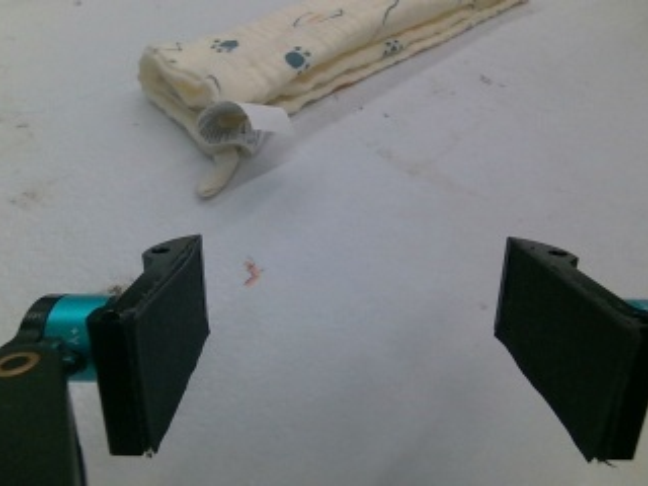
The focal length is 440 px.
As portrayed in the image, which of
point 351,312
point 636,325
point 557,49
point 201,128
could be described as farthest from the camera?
point 557,49

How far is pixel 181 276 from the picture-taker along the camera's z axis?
8.8cm

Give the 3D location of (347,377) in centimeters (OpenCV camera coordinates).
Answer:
(0.8, 4.5, 14.7)

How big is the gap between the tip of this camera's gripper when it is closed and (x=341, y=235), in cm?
7.2

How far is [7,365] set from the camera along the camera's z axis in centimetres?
6.1

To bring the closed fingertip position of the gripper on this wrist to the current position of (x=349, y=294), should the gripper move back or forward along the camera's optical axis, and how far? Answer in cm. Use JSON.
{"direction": "forward", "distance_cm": 5.3}

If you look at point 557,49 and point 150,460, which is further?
point 557,49

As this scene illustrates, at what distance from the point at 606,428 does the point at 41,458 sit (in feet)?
0.265

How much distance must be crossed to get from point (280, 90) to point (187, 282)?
152mm

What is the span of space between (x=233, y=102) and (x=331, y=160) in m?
0.053

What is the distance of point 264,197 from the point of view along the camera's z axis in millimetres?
196

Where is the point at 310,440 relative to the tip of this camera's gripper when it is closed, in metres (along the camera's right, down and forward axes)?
(-0.010, 0.053, 0.020)

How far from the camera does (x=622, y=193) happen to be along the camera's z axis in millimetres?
211

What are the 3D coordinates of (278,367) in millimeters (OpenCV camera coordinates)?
(-15, 42, 148)

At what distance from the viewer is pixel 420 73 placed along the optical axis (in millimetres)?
267

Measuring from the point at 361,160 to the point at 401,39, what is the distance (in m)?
0.105

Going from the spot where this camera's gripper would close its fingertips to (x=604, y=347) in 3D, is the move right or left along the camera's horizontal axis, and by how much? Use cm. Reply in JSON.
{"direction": "right", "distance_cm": 4.0}

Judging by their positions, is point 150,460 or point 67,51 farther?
point 67,51

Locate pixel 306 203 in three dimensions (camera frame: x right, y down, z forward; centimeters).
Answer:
(-0.8, -1.7, 19.5)

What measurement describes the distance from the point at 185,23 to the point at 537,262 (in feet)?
0.948

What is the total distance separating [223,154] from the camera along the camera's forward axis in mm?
207

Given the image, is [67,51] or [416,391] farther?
[67,51]

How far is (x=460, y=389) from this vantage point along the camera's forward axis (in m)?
0.147

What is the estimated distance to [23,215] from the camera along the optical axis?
0.595 feet

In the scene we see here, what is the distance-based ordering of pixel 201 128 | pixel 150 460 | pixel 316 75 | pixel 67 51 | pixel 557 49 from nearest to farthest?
pixel 150 460 → pixel 201 128 → pixel 316 75 → pixel 67 51 → pixel 557 49

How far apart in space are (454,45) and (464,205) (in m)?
0.147

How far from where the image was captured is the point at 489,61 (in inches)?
11.04
